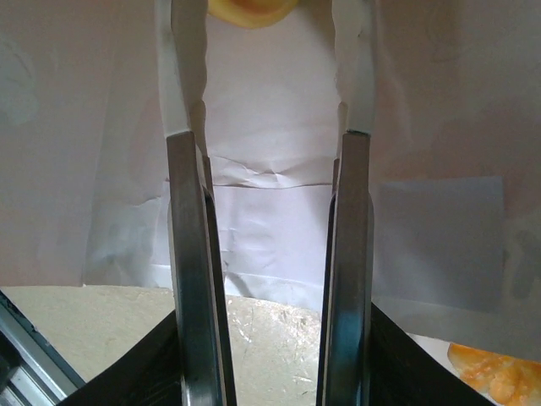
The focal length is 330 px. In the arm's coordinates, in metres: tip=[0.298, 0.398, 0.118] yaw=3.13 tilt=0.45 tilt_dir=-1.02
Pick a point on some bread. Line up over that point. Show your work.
Bread: at (510, 380)
Going straight down, the gripper lands at: (321, 237)
Gap right in the image ≈ 0.093 m
Gap up in the image ≈ -0.060 m
Image right, in the arm's axes = (cos(yaw), sin(yaw)) = (cos(3.13), sin(3.13)) = (-1.000, 0.012)
Image up, in the arm's axes = (-sin(yaw), cos(yaw)) = (-0.012, -1.000)
Move = gap right × image right + gap up × image up = 0.093 × (-1.000, 0.012) + (-0.060) × (-0.012, -1.000) = (-0.092, 0.061) m
Target = tip + move = (0.298, 0.398) + (-0.092, 0.061) = (0.206, 0.459) m
Distance to move = √((-0.092)² + 0.061²) = 0.110 m
Already lined up (within 0.02 m)? 0.110 ≥ 0.02, so no
